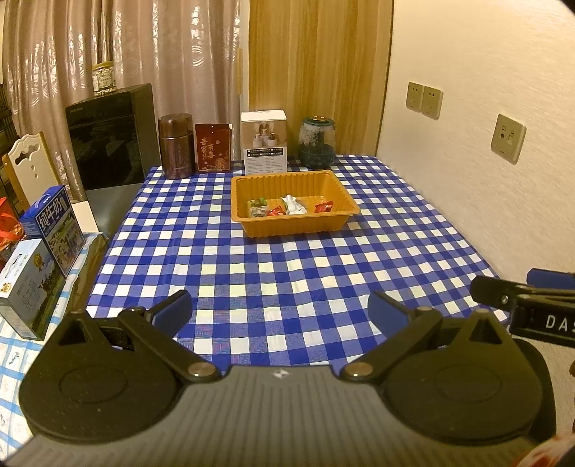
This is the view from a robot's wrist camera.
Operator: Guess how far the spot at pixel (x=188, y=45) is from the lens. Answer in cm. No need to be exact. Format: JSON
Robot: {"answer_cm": 131}
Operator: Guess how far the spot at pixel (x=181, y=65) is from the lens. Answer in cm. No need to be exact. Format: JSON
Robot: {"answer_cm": 139}
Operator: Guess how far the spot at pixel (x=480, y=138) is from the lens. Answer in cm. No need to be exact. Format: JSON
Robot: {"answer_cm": 49}
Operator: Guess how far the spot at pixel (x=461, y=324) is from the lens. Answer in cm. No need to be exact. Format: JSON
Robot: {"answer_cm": 8}
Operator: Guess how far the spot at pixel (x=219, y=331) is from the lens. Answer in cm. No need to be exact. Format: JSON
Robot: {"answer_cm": 38}
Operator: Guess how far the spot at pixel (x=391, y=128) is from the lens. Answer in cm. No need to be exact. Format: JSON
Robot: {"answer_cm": 89}
